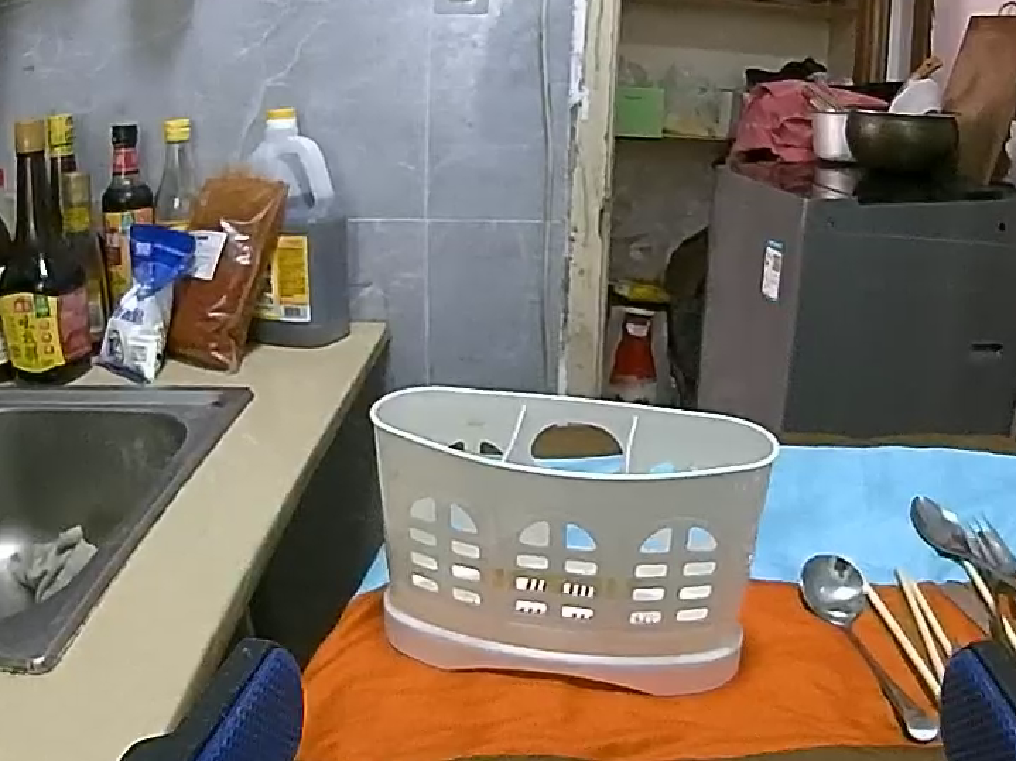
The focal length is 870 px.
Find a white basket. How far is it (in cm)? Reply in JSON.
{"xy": [611, 568], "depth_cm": 39.1}
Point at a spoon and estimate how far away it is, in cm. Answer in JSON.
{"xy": [831, 586], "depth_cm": 50.1}
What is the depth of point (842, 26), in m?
2.143
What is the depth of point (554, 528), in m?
0.382
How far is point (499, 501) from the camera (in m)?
0.379
